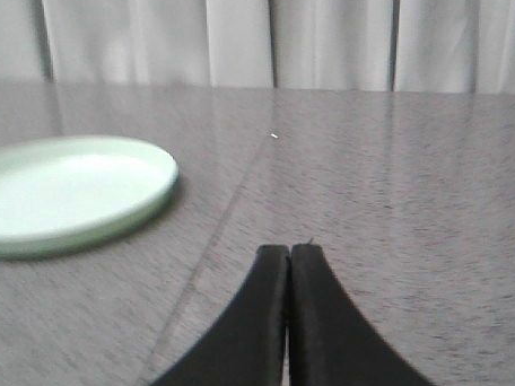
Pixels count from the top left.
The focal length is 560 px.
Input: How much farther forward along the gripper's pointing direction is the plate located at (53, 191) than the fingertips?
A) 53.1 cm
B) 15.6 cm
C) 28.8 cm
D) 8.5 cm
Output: C) 28.8 cm
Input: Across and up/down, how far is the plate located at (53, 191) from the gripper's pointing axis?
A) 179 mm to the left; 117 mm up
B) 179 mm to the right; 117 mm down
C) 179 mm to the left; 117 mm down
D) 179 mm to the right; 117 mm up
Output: C) 179 mm to the left; 117 mm down
